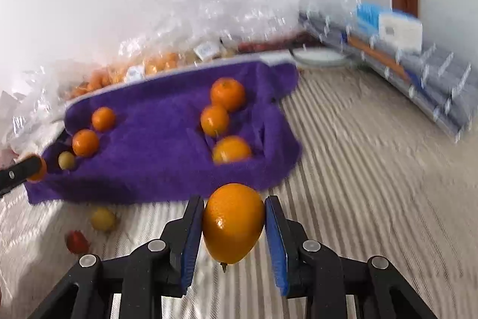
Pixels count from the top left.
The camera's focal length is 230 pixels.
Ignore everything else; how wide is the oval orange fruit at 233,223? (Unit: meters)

Approx. 0.029 meters

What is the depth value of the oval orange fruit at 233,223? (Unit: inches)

Approx. 4.0 inches

